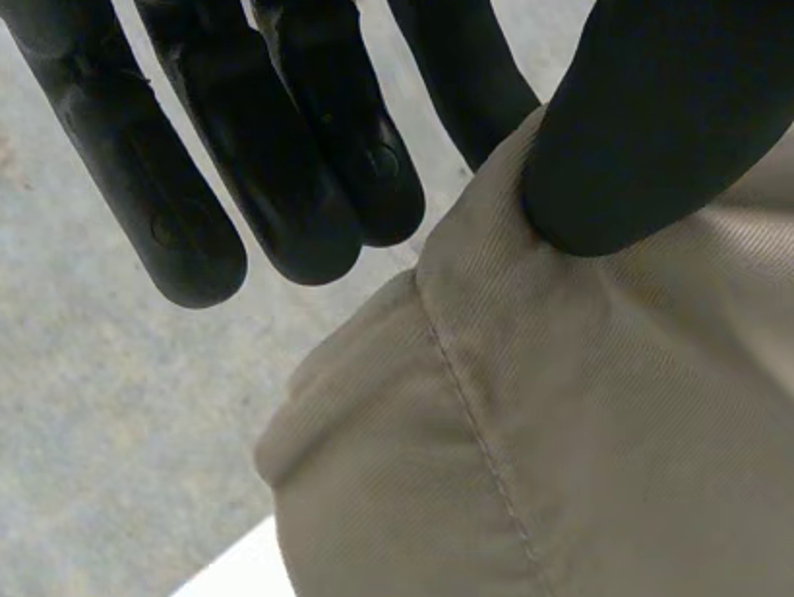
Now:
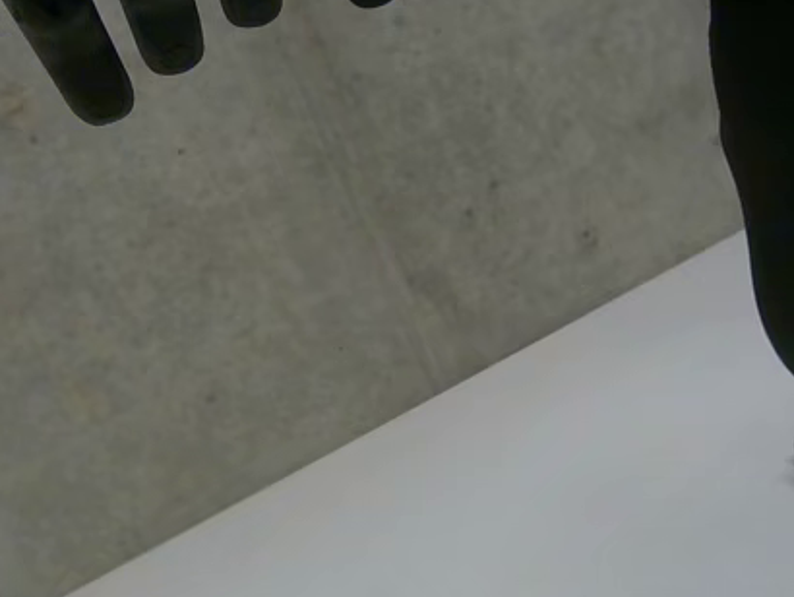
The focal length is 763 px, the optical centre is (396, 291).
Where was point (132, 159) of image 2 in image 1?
hidden
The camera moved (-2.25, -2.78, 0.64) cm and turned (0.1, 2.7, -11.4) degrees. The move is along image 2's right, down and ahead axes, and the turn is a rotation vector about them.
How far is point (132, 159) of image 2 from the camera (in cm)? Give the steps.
In image 1: hidden, so can't triangulate
Depth by eye ≈ 67.4 cm
